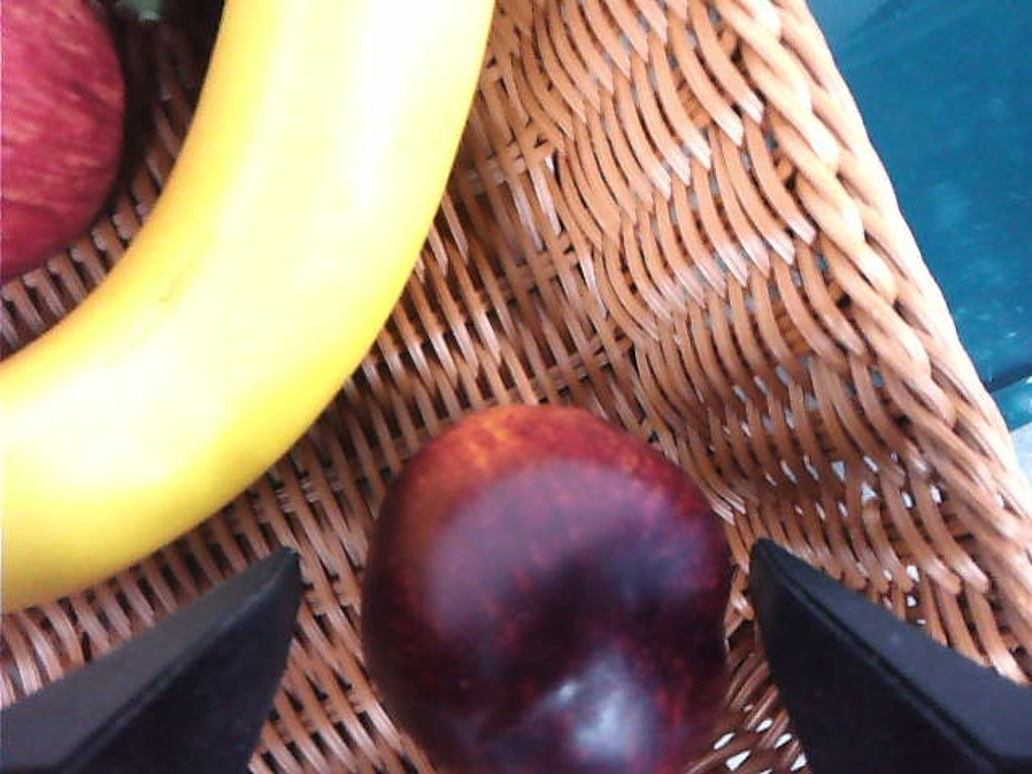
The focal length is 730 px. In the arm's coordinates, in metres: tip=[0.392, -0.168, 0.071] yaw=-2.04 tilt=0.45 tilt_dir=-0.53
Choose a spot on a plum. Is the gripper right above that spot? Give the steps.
Plum: pixel (550, 589)
Going straight down, the gripper lands at: (534, 564)
Gap right in the picture ≈ 0.002 m
Gap up in the picture ≈ 0.001 m
Picture right, in the arm's axes = (cos(yaw), sin(yaw)) = (cos(-2.04), sin(-2.04)) = (-0.452, -0.892)
Picture up, in the arm's axes = (-sin(yaw), cos(yaw)) = (0.892, -0.452)
Move = gap right × picture right + gap up × picture up = 0.002 × (-0.452, -0.892) + 0.001 × (0.892, -0.452) = (0.000, -0.002) m
Target = tip + move = (0.392, -0.168) + (0.000, -0.002) = (0.392, -0.170) m
Distance to move = √(0.000² + (-0.002)²) = 0.002 m
Lined up (within 0.02 m)? 0.002 < 0.02, so yes
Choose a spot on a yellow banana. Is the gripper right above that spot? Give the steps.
Yellow banana: pixel (241, 273)
Going straight down, the gripper lands at: (534, 564)
Gap right in the picture ≈ -0.045 m
Gap up in the picture ≈ 0.047 m
Picture right, in the arm's axes = (cos(yaw), sin(yaw)) = (cos(-2.04), sin(-2.04)) = (-0.452, -0.892)
Picture up, in the arm's axes = (-sin(yaw), cos(yaw)) = (0.892, -0.452)
Move = gap right × picture right + gap up × picture up = -0.045 × (-0.452, -0.892) + 0.047 × (0.892, -0.452) = (0.062, 0.019) m
Target = tip + move = (0.392, -0.168) + (0.062, 0.019) = (0.454, -0.149) m
Distance to move = √(0.062² + 0.019²) = 0.065 m
Lined up (within 0.02 m)? 0.065 ≥ 0.02, so no
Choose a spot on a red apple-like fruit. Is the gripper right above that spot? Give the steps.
Red apple-like fruit: pixel (50, 131)
Going straight down, the gripper lands at: (534, 564)
Gap right in the picture ≈ -0.074 m
Gap up in the picture ≈ 0.068 m
Picture right, in the arm's axes = (cos(yaw), sin(yaw)) = (cos(-2.04), sin(-2.04)) = (-0.452, -0.892)
Picture up, in the arm's axes = (-sin(yaw), cos(yaw)) = (0.892, -0.452)
Move = gap right × picture right + gap up × picture up = -0.074 × (-0.452, -0.892) + 0.068 × (0.892, -0.452) = (0.094, 0.035) m
Target = tip + move = (0.392, -0.168) + (0.094, 0.035) = (0.486, -0.133) m
Distance to move = √(0.094² + 0.035²) = 0.100 m
Lined up (within 0.02 m)? 0.100 ≥ 0.02, so no
